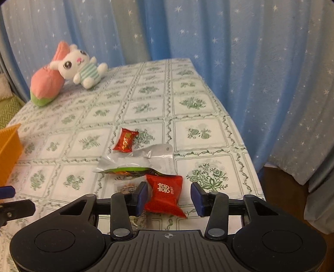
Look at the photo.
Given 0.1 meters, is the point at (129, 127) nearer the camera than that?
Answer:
Nope.
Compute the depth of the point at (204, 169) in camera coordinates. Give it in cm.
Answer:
Approximately 21.3 centimeters.
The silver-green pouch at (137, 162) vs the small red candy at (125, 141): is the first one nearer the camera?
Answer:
Yep.
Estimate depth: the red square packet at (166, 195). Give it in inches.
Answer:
Roughly 6.4 inches.
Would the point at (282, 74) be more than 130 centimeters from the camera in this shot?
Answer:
Nope.
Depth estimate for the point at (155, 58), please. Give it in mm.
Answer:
Estimated at 658 millimeters.
